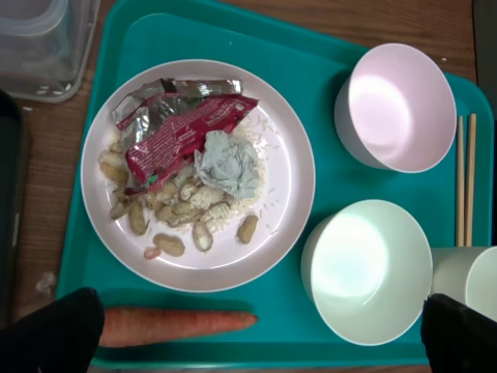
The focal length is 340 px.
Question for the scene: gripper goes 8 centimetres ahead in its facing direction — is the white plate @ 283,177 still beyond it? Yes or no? yes
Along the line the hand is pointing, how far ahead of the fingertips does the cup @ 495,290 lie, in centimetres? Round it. about 16 centimetres
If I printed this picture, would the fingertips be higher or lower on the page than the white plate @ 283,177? lower
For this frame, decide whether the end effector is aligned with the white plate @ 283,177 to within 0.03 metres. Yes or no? no
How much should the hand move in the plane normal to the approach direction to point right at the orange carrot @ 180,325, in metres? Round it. 0.06 metres left / 0.13 metres down
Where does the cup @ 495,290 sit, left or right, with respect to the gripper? right
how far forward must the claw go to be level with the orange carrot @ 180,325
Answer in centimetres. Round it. about 11 centimetres
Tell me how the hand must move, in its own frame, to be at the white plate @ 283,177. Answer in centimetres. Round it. 2 centimetres right / 5 centimetres down / 21 centimetres forward
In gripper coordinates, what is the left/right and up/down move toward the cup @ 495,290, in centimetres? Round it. 21 centimetres right / 14 centimetres down
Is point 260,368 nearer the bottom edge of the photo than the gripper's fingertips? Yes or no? yes
